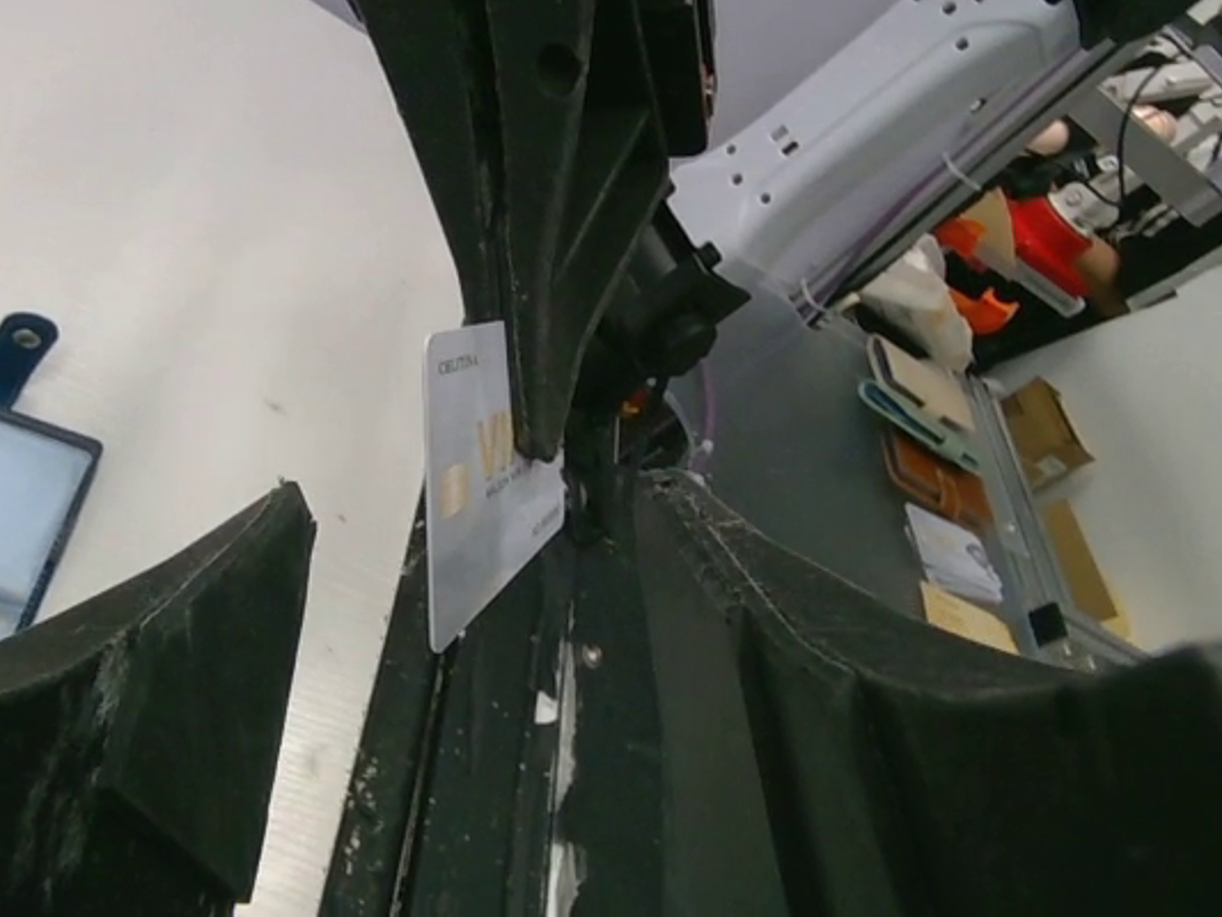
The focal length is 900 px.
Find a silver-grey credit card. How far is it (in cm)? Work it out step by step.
Pixel: (494, 503)
Opposite edges: (493, 324), (497, 594)
Apparent span = √((497 - 493)² + (594 - 324)²) = 270 px
Physical span ≈ 5.3 cm
Distance from the camera = focal length × physical span / apparent span = 900 × 5.3 / 270 = 17.7 cm
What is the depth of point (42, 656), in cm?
7.4
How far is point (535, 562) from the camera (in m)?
0.486
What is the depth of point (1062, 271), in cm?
131.8
